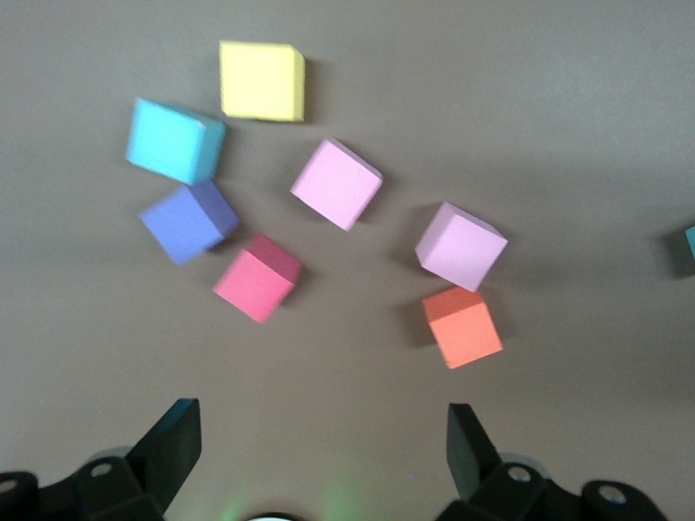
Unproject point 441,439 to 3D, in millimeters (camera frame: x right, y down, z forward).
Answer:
(121, 232, 559)

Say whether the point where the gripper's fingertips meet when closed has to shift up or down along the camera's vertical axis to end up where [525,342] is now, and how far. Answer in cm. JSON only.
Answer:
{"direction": "down", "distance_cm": 3.1}

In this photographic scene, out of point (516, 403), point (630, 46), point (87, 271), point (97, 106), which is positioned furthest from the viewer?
point (516, 403)

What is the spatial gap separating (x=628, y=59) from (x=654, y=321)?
29.4cm

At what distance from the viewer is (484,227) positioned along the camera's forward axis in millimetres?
411

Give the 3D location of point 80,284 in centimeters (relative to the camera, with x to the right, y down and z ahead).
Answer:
(-32.6, 2.4, 50.4)

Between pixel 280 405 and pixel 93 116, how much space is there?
0.40 metres

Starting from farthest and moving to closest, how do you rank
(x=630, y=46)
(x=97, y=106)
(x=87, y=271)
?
(x=87, y=271), (x=97, y=106), (x=630, y=46)

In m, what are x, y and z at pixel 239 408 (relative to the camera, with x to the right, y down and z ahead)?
(-0.148, 0.190, 0.555)

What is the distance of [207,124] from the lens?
397 millimetres

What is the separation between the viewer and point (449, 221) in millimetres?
407

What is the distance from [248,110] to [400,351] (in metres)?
0.32

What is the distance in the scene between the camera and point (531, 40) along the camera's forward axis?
15.77 inches

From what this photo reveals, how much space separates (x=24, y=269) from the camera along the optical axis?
50.0cm

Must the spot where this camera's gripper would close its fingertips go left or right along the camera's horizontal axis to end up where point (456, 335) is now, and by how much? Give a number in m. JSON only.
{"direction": "right", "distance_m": 0.122}

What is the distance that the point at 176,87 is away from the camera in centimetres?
42.7

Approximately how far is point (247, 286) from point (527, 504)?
370mm

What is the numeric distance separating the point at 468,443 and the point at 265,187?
38.3 cm

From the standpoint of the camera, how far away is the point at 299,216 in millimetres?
467

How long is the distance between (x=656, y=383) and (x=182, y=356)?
59.4 centimetres

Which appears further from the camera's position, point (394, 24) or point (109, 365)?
point (109, 365)

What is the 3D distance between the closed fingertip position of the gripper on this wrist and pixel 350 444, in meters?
0.44

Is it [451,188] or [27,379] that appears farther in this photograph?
[27,379]

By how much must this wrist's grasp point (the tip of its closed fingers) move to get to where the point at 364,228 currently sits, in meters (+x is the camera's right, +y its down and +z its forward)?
(0.025, -0.103, 0.305)

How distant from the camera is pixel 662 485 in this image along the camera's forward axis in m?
0.57

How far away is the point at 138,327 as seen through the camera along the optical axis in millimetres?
521

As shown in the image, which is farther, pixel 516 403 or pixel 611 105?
pixel 516 403
